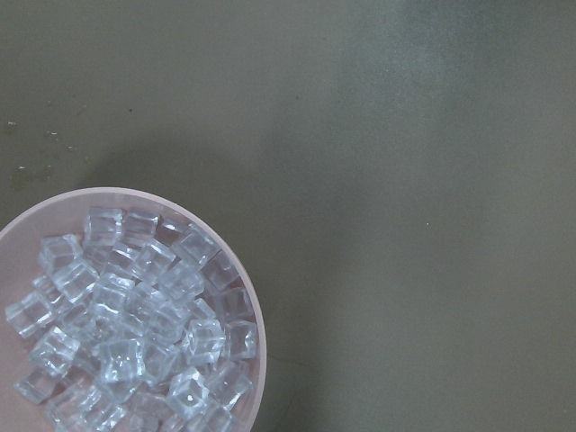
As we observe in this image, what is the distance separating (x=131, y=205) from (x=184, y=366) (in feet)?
0.385

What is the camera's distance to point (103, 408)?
29.0 centimetres

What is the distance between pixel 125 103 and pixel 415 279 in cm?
28.3

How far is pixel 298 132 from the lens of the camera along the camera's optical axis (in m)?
0.343

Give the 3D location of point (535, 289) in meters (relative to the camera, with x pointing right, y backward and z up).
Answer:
(0.190, -0.322, -0.058)

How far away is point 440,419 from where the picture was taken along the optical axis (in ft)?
1.066

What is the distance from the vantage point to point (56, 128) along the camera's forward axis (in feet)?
1.193

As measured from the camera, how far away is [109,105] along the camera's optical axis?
0.359 m

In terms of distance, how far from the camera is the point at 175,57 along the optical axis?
13.98 inches

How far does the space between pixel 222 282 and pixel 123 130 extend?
0.171 m

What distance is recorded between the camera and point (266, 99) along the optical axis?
0.346m

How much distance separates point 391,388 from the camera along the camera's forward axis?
329 millimetres

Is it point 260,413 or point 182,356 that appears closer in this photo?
point 182,356

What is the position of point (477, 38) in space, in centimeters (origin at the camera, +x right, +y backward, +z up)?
(15.1, -33.2, 14.1)

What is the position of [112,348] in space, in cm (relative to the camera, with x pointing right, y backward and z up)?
(-11.4, -27.0, -8.7)

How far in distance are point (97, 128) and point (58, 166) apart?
4.9 cm

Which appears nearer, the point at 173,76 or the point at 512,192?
the point at 512,192

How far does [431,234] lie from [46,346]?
29.8cm

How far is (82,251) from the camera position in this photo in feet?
0.986

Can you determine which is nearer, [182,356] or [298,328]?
[182,356]

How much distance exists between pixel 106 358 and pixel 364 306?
0.624ft
